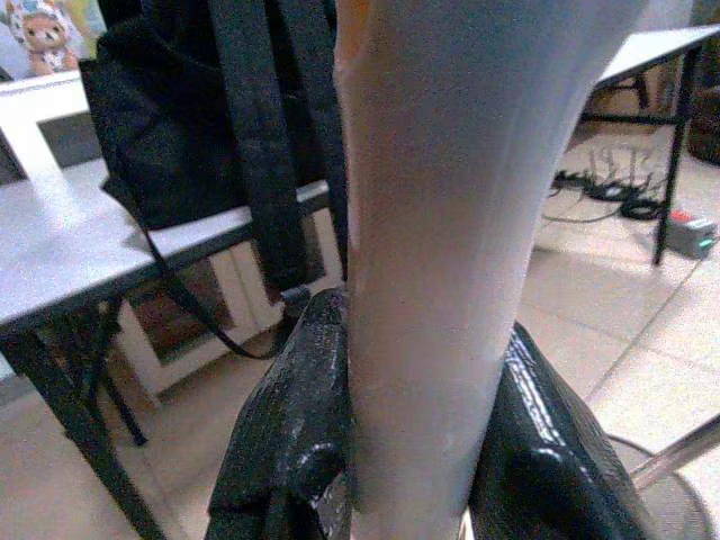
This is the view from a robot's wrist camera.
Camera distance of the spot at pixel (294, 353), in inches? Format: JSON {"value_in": 2.7}
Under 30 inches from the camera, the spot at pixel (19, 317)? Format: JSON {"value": true}
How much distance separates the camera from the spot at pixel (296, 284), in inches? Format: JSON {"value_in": 17.2}
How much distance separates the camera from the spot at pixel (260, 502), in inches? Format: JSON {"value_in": 2.1}
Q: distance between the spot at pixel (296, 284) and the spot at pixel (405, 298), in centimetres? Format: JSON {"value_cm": 39.0}
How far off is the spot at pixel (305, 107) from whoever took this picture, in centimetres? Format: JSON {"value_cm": 40.8}
